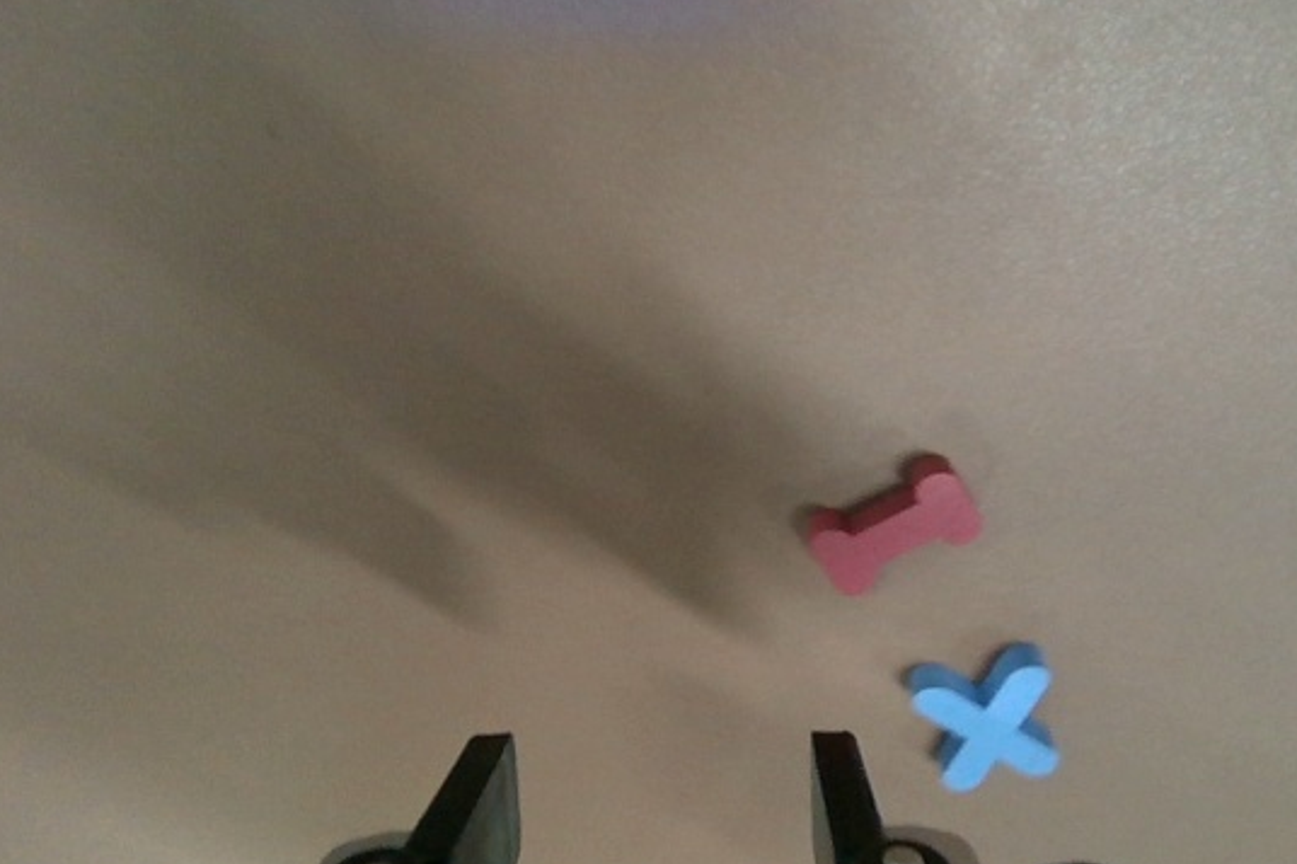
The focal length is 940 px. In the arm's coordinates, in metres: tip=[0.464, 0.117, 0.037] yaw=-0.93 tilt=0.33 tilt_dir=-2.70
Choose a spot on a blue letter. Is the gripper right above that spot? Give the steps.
Blue letter: pixel (988, 717)
Where the gripper would land: (685, 628)
Offset right in the picture ≈ 0.065 m
Offset up in the picture ≈ -0.016 m
Picture right, in the arm's axes = (cos(yaw), sin(yaw)) = (cos(-0.93), sin(-0.93)) = (0.598, -0.802)
Picture up, in the arm's axes = (-sin(yaw), cos(yaw)) = (0.802, 0.598)
Move = offset right × picture right + offset up × picture up = 0.065 × (0.598, -0.802) + (-0.016) × (0.802, 0.598) = (0.026, -0.062) m
Goal = tip + move = (0.464, 0.117) + (0.026, -0.062) = (0.490, 0.055) m
Length of the move = √(0.026² + (-0.062)²) = 0.067 m
Lined up (within 0.02 m)? 0.067 ≥ 0.02, so no
